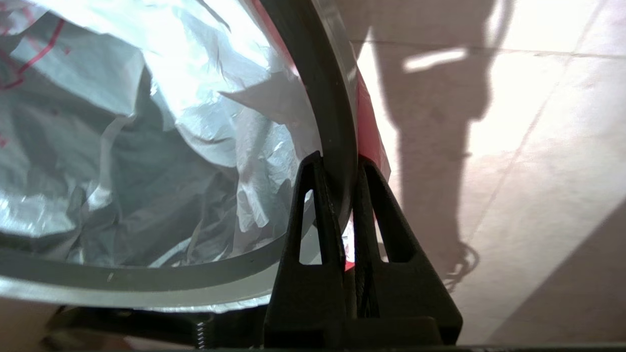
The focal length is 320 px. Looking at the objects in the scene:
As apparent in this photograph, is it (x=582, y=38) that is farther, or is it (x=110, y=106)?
(x=582, y=38)

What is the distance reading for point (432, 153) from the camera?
450mm

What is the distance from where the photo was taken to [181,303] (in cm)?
19.2

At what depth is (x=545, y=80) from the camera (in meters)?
0.363

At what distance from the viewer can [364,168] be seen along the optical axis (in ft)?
0.385

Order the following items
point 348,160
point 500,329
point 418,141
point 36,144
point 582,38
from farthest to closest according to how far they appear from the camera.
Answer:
point 500,329 → point 418,141 → point 582,38 → point 36,144 → point 348,160

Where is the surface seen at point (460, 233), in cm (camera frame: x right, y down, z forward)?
(24.9, 9.8, 54.9)

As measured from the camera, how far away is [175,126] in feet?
0.722

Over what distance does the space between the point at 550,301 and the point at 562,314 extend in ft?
0.216

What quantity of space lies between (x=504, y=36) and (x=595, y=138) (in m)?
0.196

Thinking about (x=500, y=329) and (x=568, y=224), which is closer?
(x=568, y=224)

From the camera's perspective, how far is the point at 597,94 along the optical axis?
371 millimetres

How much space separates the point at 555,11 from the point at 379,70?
0.588ft

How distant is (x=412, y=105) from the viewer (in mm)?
405

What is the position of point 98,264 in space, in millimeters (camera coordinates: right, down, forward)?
(-139, 57, 209)

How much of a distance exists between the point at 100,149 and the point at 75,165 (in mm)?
19

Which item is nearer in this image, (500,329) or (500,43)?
(500,43)

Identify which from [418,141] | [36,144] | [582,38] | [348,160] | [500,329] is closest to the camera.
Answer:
[348,160]

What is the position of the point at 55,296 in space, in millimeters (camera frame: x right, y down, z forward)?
(-156, 73, 194)

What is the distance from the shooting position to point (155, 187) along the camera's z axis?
0.722 feet

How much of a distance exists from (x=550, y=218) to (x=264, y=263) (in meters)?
0.512

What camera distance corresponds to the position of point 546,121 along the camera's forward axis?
15.63 inches
